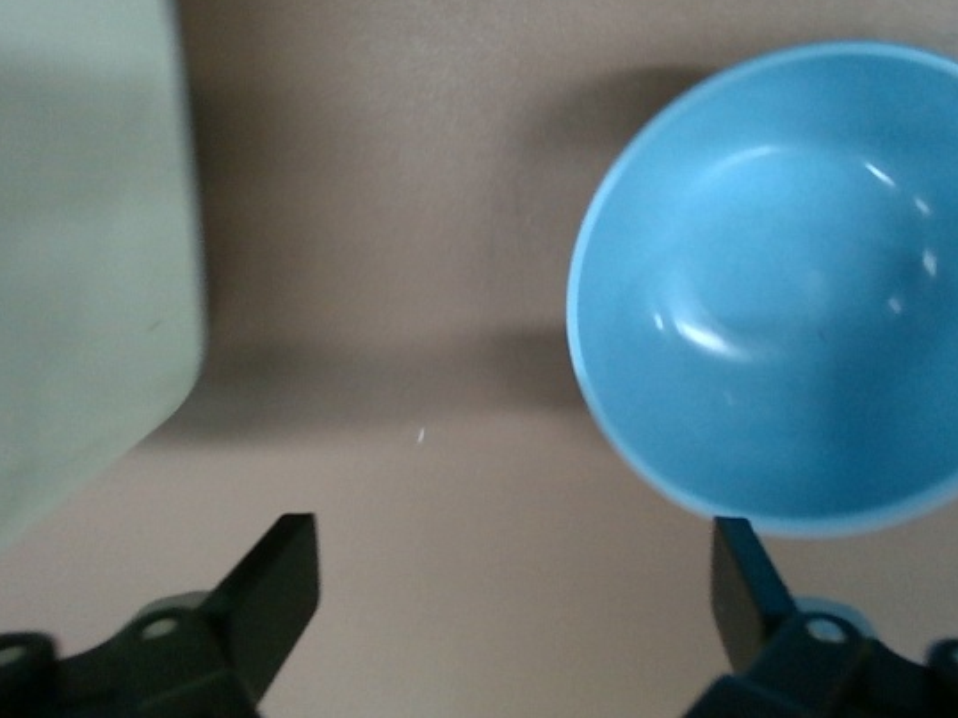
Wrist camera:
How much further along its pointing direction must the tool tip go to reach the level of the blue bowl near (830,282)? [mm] 64 mm from the fingertips.
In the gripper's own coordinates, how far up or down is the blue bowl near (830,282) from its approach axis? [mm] Move the gripper 62 mm up.
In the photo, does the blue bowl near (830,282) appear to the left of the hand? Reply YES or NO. NO
